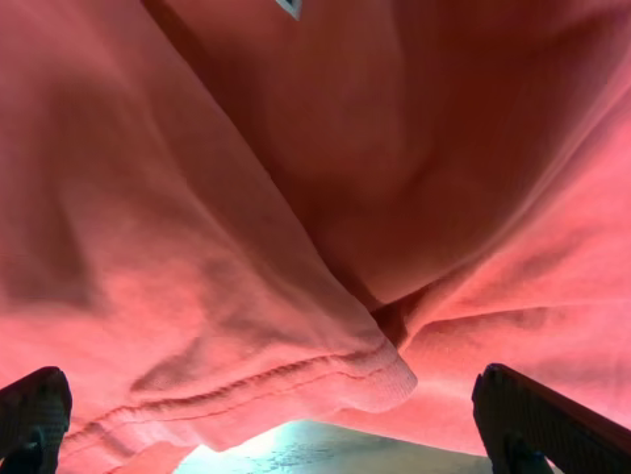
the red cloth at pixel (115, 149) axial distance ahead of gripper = 1.3 in
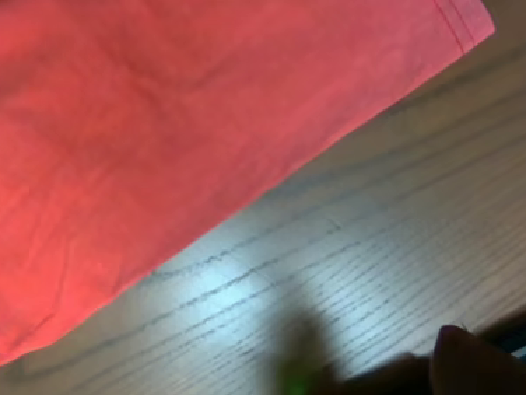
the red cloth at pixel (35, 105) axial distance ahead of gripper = 8.4 in
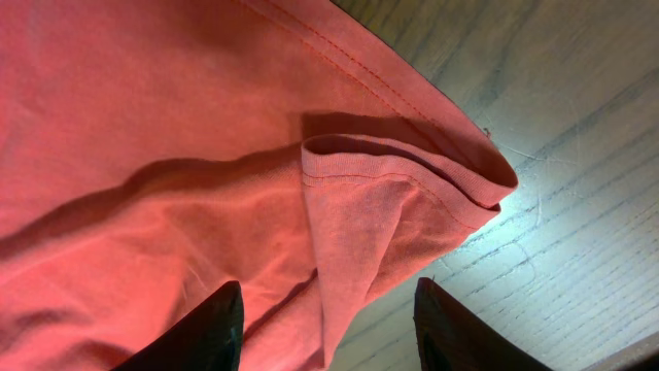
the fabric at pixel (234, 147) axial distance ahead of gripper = 3.1 in
